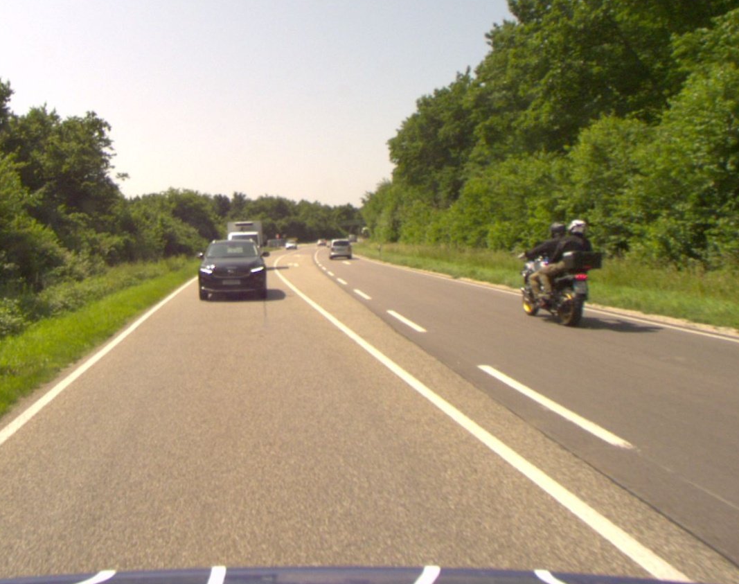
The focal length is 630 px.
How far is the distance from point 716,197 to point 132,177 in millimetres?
39185

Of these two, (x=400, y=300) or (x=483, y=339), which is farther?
(x=400, y=300)

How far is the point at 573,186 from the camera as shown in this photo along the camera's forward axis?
25161mm

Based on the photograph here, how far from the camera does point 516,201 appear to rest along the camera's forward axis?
102 feet

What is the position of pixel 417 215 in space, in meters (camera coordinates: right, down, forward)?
(3.63, -7.14, 60.22)

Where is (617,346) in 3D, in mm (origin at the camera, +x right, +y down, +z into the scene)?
(3274, 730, 10043)

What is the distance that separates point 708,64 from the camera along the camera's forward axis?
68.2 feet

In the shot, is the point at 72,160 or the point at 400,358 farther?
the point at 72,160

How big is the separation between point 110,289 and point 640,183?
16596 millimetres

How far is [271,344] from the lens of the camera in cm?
1004

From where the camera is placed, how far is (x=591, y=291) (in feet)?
33.0

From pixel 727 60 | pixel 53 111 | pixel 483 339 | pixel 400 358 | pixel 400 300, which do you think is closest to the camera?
pixel 400 358

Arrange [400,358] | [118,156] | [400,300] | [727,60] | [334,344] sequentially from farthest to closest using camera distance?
[118,156] → [727,60] → [400,300] → [334,344] → [400,358]

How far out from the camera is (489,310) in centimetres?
1466

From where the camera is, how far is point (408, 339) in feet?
35.5

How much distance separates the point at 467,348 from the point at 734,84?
1206cm

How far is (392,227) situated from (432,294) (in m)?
57.2

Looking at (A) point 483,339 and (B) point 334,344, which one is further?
(A) point 483,339

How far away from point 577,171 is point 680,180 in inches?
178

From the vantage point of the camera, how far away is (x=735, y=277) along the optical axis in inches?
558

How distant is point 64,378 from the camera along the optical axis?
7650mm

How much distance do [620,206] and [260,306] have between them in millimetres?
12276

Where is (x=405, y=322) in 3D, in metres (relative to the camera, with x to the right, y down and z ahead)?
(0.51, 0.56, 12.56)
